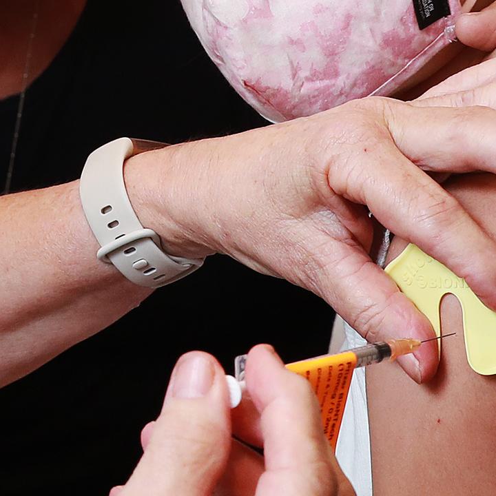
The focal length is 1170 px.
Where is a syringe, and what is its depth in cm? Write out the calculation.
Location: (333, 361)
Endpoints: (229, 384), (453, 335)
Apparent size = sqrt((453 - 229)^2 + (384 - 335)^2) = 229 px
Real size ≈ 8.2 cm
Distance from the camera = focal length * real size / apparent size = 1170 * 8.2 / 229 = 41.9 cm
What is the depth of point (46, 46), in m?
0.696
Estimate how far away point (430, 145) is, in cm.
44.2
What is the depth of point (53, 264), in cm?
54.4
